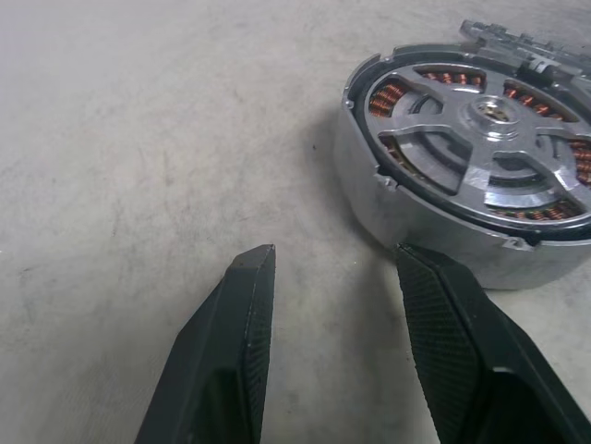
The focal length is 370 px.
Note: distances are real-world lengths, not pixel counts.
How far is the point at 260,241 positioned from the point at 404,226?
3.8 cm

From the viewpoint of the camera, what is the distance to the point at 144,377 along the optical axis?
0.074 metres

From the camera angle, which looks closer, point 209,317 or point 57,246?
point 209,317

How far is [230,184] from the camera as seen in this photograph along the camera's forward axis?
11.0 centimetres

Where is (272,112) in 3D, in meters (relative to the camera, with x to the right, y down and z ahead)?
(-0.008, -0.038, 0.125)

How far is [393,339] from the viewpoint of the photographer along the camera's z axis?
7.9 centimetres

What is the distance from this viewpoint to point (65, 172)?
0.363 ft

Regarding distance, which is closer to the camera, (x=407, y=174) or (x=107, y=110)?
(x=407, y=174)

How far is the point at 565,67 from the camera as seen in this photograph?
0.408 feet

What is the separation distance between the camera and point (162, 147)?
0.119 m

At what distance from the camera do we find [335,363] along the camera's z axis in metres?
0.078

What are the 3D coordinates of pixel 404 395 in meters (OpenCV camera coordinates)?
(0.022, 0.035, 0.074)

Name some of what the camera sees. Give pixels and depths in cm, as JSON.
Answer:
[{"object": "spoked rotor", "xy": [485, 139], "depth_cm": 10.4}, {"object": "copper-coloured windings", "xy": [392, 95], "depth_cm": 12.0}]

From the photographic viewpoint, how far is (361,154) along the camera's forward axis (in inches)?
4.07

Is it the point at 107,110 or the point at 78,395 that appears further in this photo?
the point at 107,110

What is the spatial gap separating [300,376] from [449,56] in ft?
0.396

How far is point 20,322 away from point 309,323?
0.219 ft

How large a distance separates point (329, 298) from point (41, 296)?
7.0 cm
